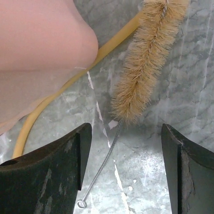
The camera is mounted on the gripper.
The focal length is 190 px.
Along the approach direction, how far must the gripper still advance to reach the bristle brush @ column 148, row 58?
4 centimetres or so.
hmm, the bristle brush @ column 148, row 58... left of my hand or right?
It's right for the bristle brush @ column 148, row 58.
